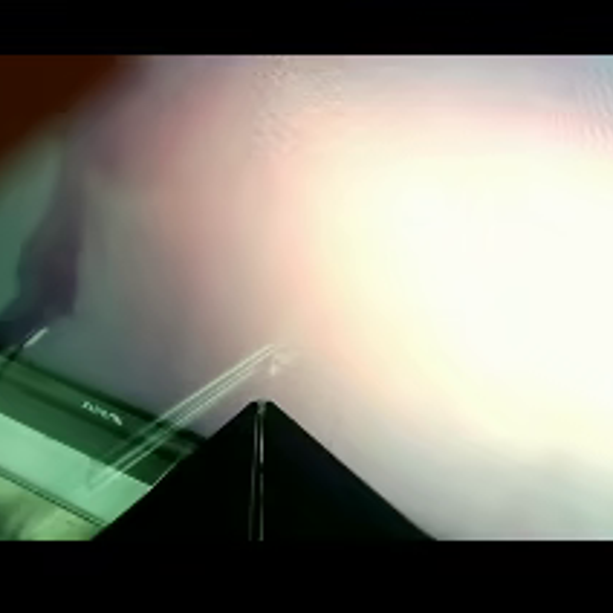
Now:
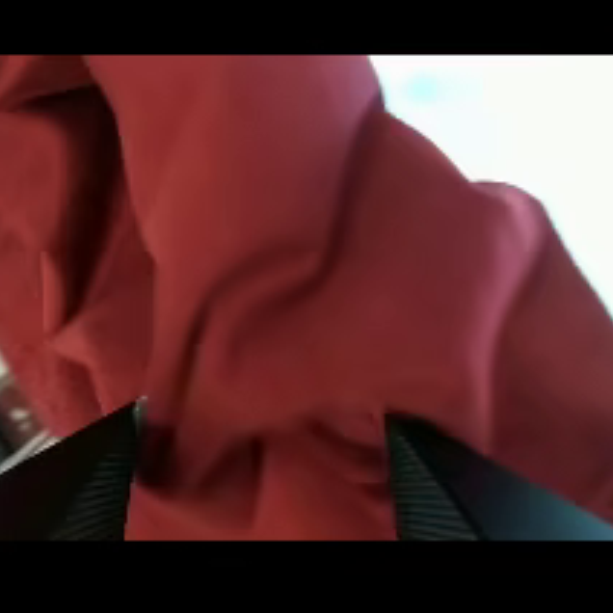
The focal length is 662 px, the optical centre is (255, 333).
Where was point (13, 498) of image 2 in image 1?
on the gripper
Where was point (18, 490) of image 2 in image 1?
on the gripper
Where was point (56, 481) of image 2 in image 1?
on the gripper
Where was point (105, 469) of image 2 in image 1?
on the gripper
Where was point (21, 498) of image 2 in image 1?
on the gripper
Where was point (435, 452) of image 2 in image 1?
on the gripper
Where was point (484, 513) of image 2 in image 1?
on the gripper
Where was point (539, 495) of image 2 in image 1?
on the gripper
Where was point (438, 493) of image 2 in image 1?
on the gripper
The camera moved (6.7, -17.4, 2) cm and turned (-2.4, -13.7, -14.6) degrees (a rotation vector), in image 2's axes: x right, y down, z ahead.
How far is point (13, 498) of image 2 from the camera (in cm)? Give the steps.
In image 1: it moves with the camera, so can't triangulate
Depth ≈ 11.3 cm
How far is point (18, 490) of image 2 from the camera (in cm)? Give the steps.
In image 1: it moves with the camera, so can't triangulate
Depth ≈ 11.7 cm
